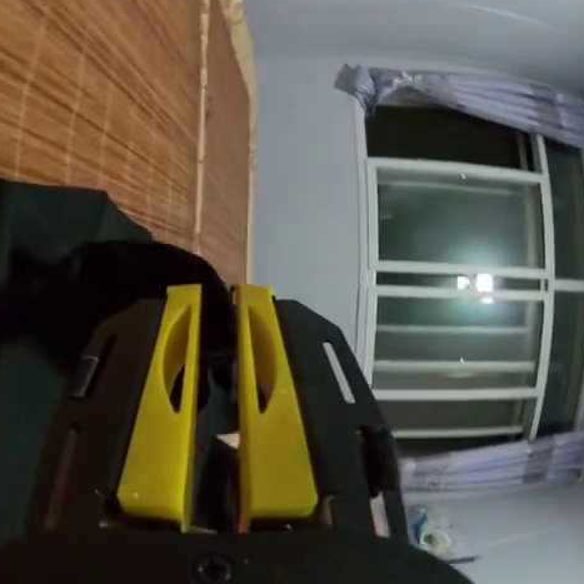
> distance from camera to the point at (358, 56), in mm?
Looks like 2651 millimetres.
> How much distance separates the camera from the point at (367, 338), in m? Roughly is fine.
About 2.74 metres from the camera.
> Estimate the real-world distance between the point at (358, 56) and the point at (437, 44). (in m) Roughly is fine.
They're about 0.68 metres apart.
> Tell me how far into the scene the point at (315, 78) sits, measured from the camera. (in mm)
Around 2652 millimetres.
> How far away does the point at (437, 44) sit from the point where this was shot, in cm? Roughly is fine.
The camera is 240 centimetres from the point at (437, 44).
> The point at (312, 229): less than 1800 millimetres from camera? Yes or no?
no
